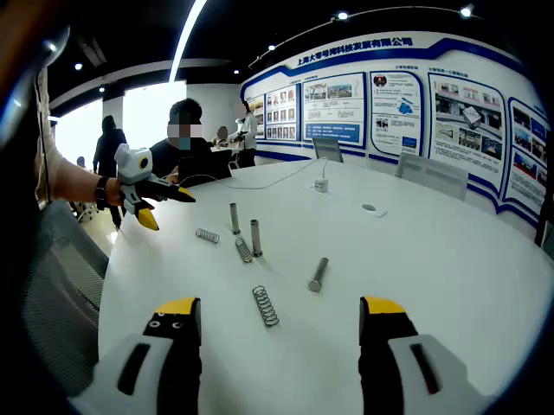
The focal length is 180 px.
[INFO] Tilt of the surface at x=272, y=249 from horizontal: 0 deg
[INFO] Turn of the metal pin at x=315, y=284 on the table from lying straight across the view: 67 deg
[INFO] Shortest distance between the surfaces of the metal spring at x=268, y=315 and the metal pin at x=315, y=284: 1.9 in
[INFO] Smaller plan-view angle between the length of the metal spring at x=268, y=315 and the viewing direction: 21 deg
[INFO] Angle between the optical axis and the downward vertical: 67 deg
